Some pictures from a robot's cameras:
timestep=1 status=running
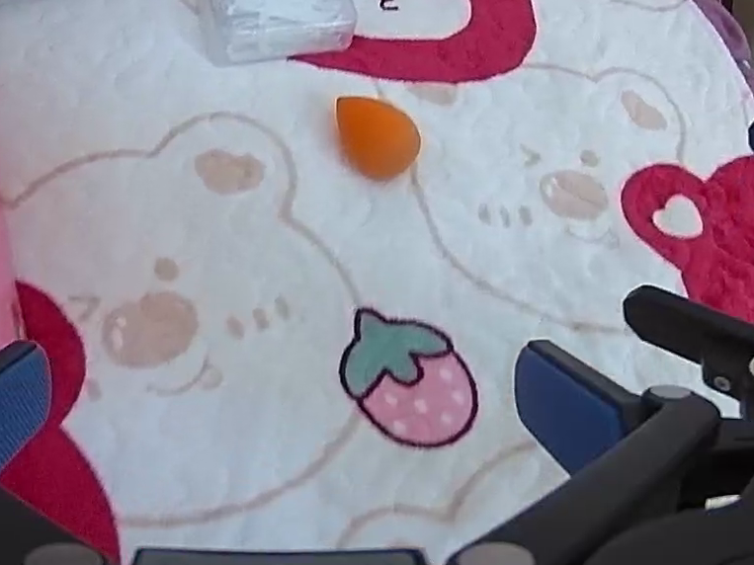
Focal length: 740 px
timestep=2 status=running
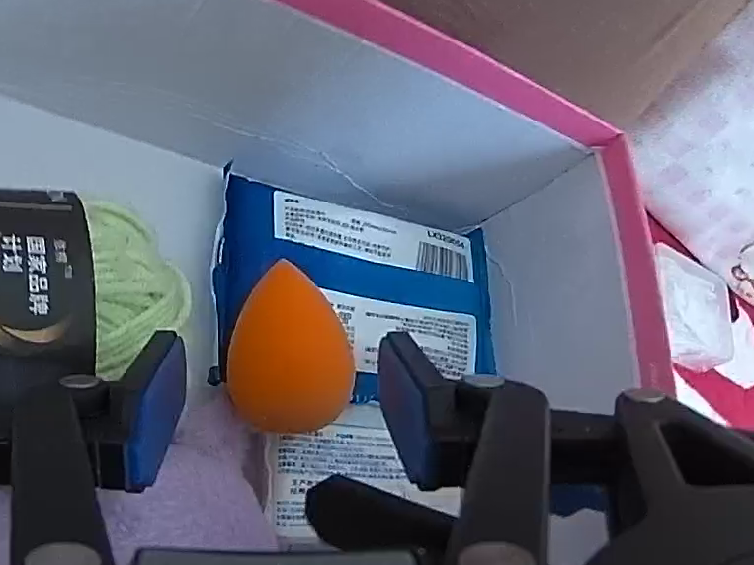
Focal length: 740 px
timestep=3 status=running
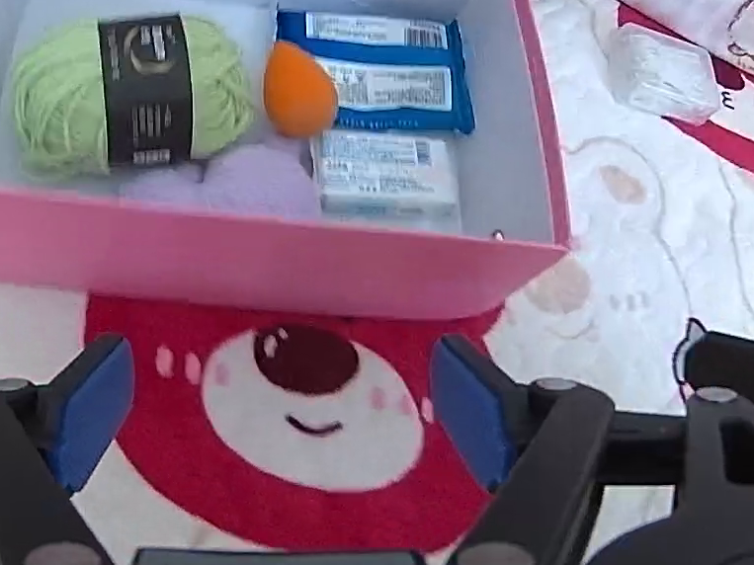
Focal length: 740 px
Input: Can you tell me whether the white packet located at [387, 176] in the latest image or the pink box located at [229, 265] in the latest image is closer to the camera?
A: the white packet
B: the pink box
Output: B
